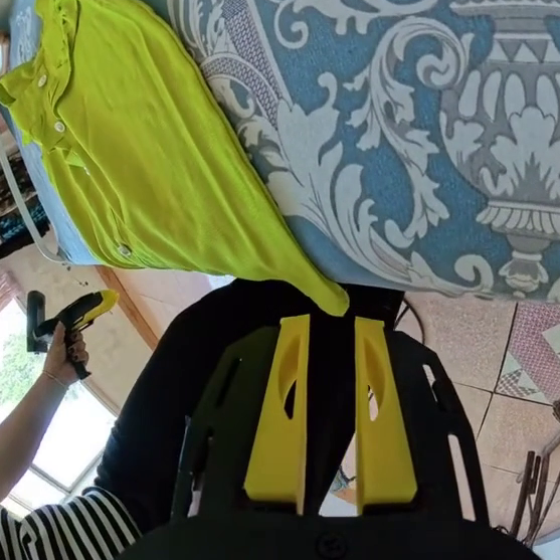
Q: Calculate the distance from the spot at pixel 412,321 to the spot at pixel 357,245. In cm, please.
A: 71.6 cm
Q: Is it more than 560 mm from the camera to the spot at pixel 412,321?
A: Yes
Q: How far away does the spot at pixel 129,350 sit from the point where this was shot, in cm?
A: 290.6 cm
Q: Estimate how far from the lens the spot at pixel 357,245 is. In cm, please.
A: 14.2 cm
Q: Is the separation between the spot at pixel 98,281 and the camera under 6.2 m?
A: Yes
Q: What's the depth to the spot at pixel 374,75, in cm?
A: 9.5 cm
